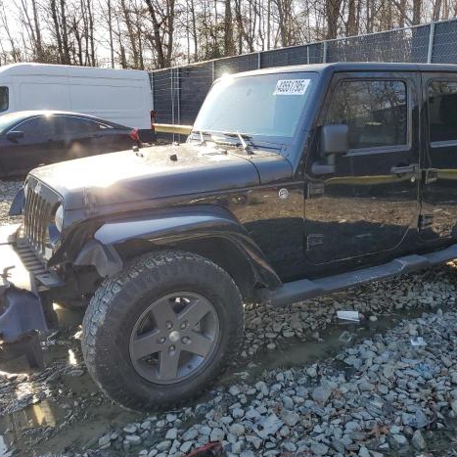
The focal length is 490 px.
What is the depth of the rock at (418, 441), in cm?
263.1
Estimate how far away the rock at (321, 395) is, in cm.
301.2
